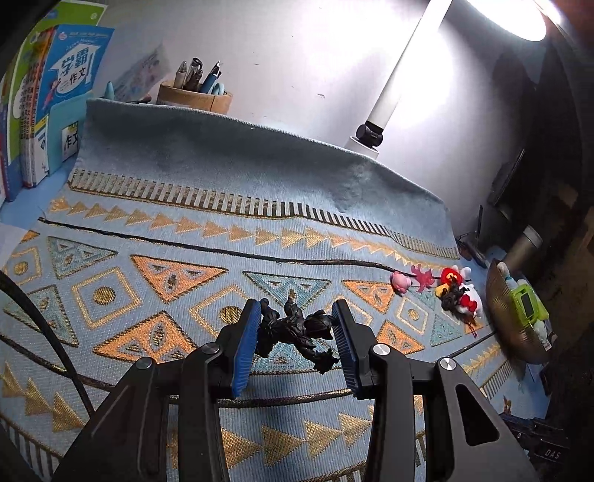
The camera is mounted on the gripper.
1. Estimate depth: the surface at <367, 97>. [metres] Leave out the unit.
0.284
2. I'm trying to figure out if the patterned blue rug at <156, 229> or the black spiky figurine at <297, 328> is closer to the camera. Which?
black spiky figurine
3. Between the lamp post at <389, 85> and the surface at <291, 116>, what's closest to the camera?
lamp post at <389, 85>
4. Taking the surface at <420, 374> as the closer one, how much farther is the surface at <351, 206> (metres)? Leave out the unit.
0.248
5. Tell me the distance from the camera to the pen holder at <195, 96>. [metres] Leave out the unit.
0.180
6. Tell me whether the surface at <173, 115> is closer to the camera than the surface at <479, 244>. Return a boolean.
True
